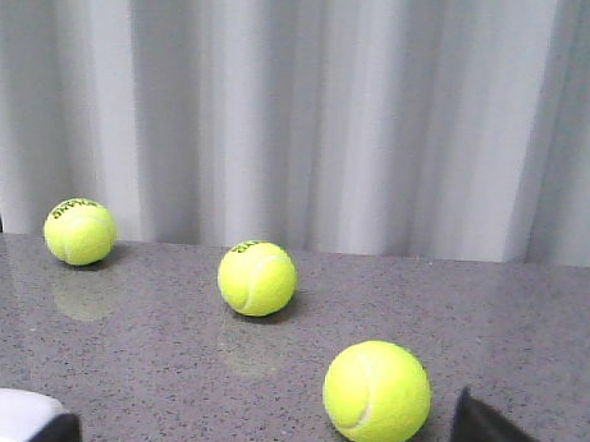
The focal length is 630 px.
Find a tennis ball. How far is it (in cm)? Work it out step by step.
Pixel: (378, 386)
Edges: (323, 394), (430, 394)
Size in the image = 430 - 323 = 107 px
Physical size ≈ 6.6 cm
Distance = focal length * physical size / size in the image = 630 * 6.6 / 107 = 38.9 cm
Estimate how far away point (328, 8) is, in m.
0.609
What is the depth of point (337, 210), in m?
0.694
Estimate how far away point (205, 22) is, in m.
0.627
